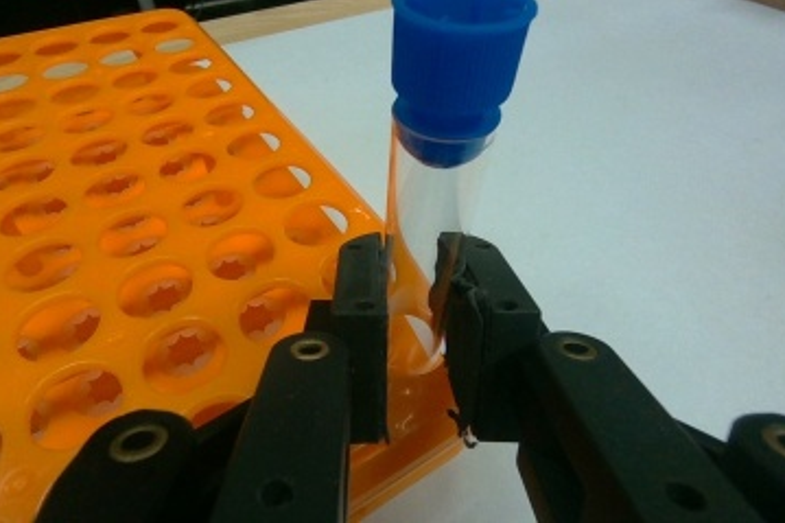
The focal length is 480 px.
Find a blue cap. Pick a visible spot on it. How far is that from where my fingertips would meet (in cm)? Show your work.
Where the fingertips would meet: at (410, 292), depth ~ 11.4 cm
Blue cap: at (460, 36), depth ~ 4.4 cm
Ahead = object depth - fingertip depth = 4.4 - 11.4 = -7.0 cm
Right of the fingertips ~ -0.1 cm
Down from the fingertips ~ -2.9 cm
Straight-line distance = sqrt(ahead**2 + right**2 + down**2) = sqrt((-7.0)**2 + (-0.1)**2 + (-2.9)**2) = 7.6 cm
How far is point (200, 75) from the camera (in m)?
0.19
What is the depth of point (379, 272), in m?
0.09
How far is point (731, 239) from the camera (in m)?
0.20
